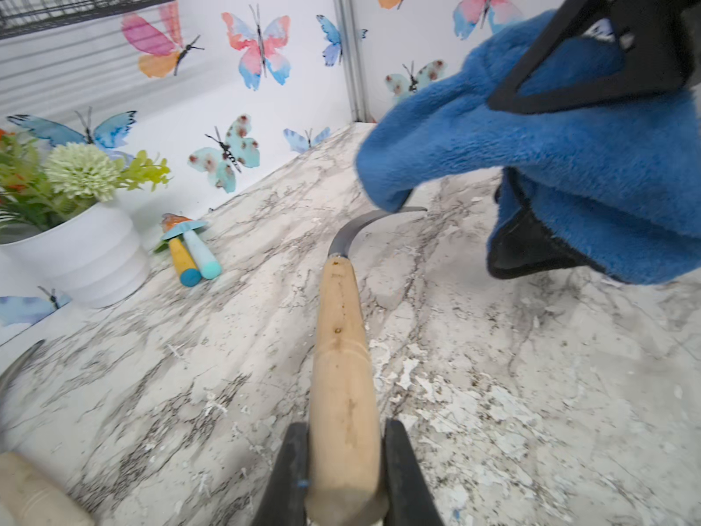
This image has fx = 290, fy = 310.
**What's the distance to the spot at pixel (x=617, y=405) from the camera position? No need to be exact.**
Looks like 8 in.

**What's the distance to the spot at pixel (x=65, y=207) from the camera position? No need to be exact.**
Looks like 12 in.

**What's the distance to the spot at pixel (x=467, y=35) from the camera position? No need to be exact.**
Looks like 22 in.

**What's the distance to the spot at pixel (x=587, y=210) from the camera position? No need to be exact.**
Looks like 6 in.

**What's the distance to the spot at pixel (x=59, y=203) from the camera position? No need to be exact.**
Looks like 12 in.

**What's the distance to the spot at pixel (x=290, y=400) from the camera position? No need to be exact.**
Looks like 9 in.

